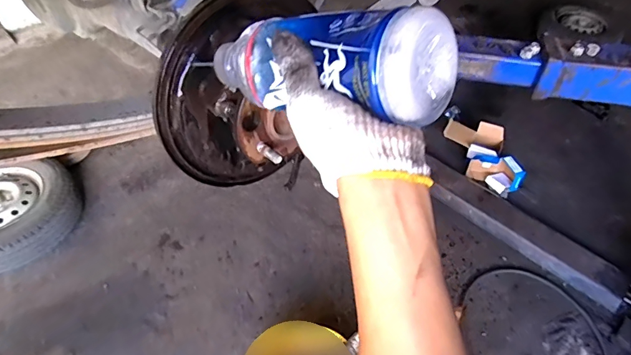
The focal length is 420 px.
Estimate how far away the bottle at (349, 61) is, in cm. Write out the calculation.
Edge pixels: (215, 50), (457, 77)
Real size: about 17.5 cm
Apparent size = sqrt((457 - 215)^2 + (77 - 50)^2) = 244 px
Depth = focal length * real size / apparent size = 420 * 17.5 / 244 = 30.1 cm
